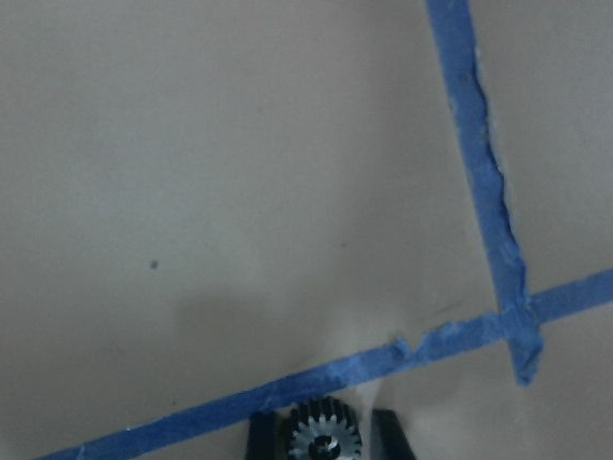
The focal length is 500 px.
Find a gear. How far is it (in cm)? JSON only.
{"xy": [323, 442], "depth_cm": 14.8}
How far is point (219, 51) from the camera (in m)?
0.124
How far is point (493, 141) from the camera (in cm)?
13.2
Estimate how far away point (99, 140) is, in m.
0.130
